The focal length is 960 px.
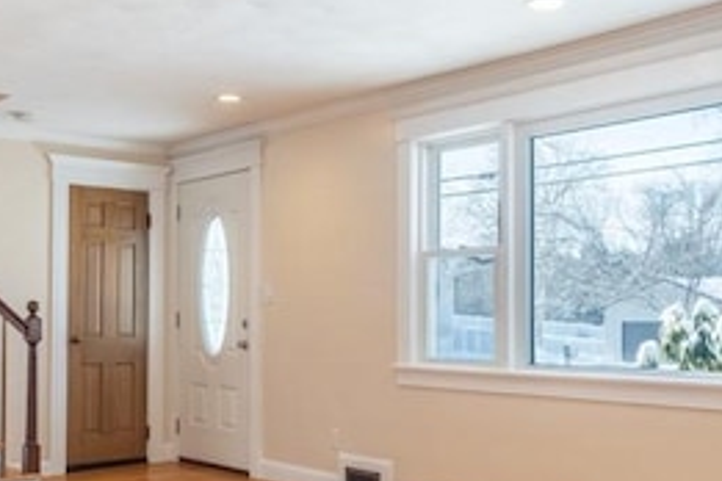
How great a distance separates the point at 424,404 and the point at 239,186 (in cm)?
226

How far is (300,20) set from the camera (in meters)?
4.25

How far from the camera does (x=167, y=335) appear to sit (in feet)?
24.0

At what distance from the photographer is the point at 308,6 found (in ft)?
13.3

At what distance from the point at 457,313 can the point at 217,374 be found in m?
2.27

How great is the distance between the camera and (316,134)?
20.3 feet

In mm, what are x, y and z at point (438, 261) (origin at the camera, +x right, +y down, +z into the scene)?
(435, 126, 5469)

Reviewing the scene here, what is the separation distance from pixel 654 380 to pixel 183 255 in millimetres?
4001

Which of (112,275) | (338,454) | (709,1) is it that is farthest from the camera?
(112,275)

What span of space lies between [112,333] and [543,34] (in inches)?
158

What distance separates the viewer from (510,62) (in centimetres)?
500

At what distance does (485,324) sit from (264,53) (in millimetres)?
1835

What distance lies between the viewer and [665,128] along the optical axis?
14.7 ft

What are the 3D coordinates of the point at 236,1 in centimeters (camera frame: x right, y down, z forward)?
(-51, -97, 398)

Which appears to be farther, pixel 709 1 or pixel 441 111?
pixel 441 111

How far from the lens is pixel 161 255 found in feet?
24.1

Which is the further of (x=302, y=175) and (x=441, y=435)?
(x=302, y=175)

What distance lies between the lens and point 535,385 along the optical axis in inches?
189

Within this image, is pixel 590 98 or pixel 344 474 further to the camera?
pixel 344 474

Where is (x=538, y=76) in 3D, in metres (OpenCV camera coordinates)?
(0.88, -0.81, 4.89)

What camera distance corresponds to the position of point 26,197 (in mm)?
6696

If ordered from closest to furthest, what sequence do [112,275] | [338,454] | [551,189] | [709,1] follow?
1. [709,1]
2. [551,189]
3. [338,454]
4. [112,275]

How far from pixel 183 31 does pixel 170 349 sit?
11.4 ft
